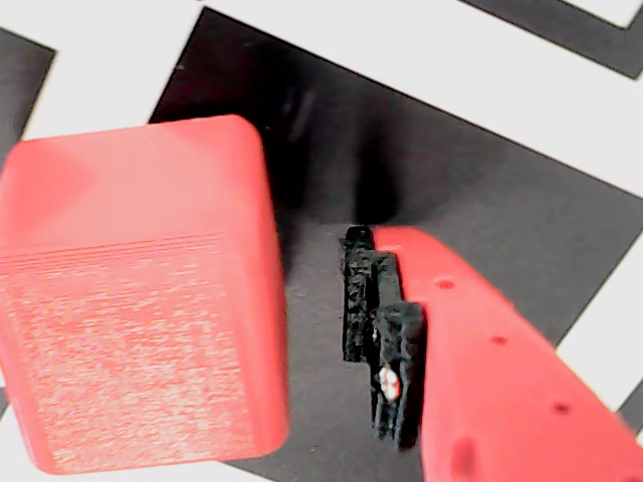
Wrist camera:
Distance from camera to pixel x=405, y=211 minus distance to pixel x=152, y=404: what is it? Give it in mm. Digits only. Answer: 21
Pixel x=135, y=347 and pixel x=152, y=404: distance? Give it in mm. Digits only. Answer: 8
How far from the camera would you say pixel x=135, y=347 is? Give it in mm. Digits only. Answer: 68
i need the depth for pixel x=496, y=101
Give it in mm. Digits only. Answer: 86
Next, the distance between pixel x=405, y=211 and pixel x=496, y=101. Give it in mm. Digits only. Answer: 19
distance from camera to pixel x=176, y=47? Give it in mm. Digits only. Answer: 82
